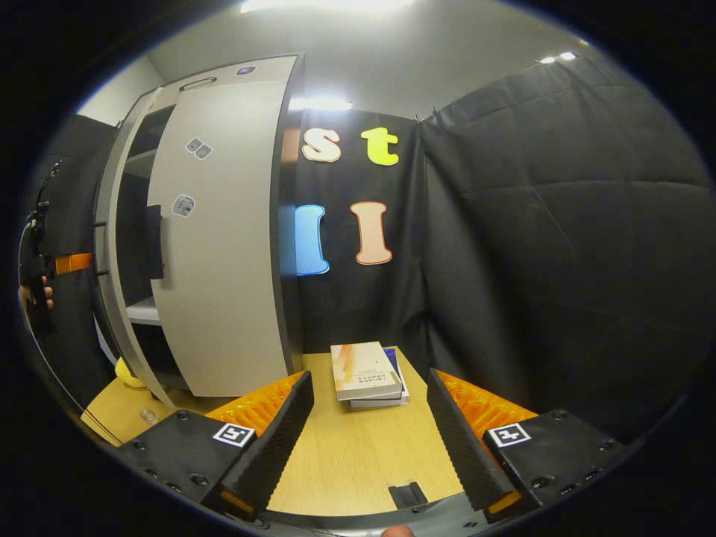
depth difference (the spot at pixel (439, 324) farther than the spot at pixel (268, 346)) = 21.9 in
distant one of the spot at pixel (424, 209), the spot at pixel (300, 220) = The spot at pixel (424, 209)
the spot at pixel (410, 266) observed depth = 42.1 in
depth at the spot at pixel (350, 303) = 38.2 in
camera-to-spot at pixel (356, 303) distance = 38.7 in
